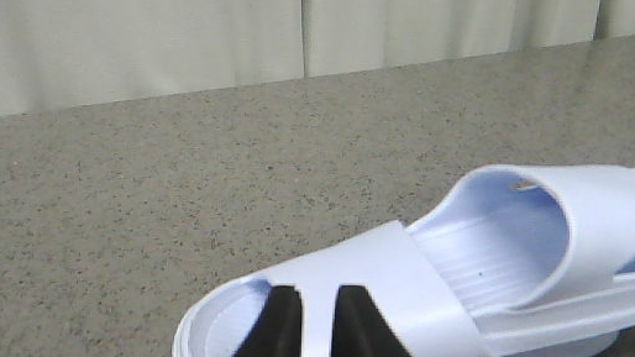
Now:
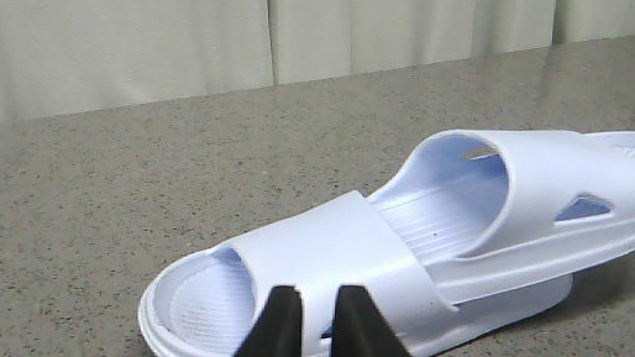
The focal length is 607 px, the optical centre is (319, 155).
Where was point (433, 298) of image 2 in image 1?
[480, 352]
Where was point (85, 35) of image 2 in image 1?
[115, 24]
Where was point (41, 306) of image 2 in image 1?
[71, 326]
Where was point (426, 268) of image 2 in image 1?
[474, 319]
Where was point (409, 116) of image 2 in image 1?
[445, 119]
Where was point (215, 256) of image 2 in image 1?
[250, 285]
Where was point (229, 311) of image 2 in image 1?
hidden
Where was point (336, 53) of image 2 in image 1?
[370, 46]
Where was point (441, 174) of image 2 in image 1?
[486, 205]
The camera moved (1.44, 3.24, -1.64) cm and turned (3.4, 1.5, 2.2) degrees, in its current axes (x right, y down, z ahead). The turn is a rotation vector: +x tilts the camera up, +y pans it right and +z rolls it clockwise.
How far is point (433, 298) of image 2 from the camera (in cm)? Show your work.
In image 1: (480, 352)
Lens distortion: small
With the camera's turn undone = (480, 352) rotated by (-3.4, -1.5, -2.2) degrees = (475, 385)
Disparity in y = 385 - 298 = 87 px
Pixels from centre = 385 - 155 = 230 px
Depth = (focal length × move down - pixels from centre × move ahead) / disparity = (607 × 3.24 - 230 × (-1.64)) / 87 = (1966.68 - (-377.2)) / 87 = 2343.88 / 87 = 26.9 cm
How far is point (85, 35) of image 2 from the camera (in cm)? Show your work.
In image 1: (115, 24)
Lens distortion: small
With the camera's turn undone = (115, 24) rotated by (-3.4, -1.5, -2.2) degrees = (95, 68)
Disparity in y = 68 - 35 = 33 px
Pixels from centre = 68 - 155 = -87 px
Depth = (focal length × move down - pixels from centre × move ahead) / disparity = (607 × 3.24 - (-87) × (-1.64)) / 33 = (1966.68 - 142.68) / 33 = 1824 / 33 = 55.3 cm
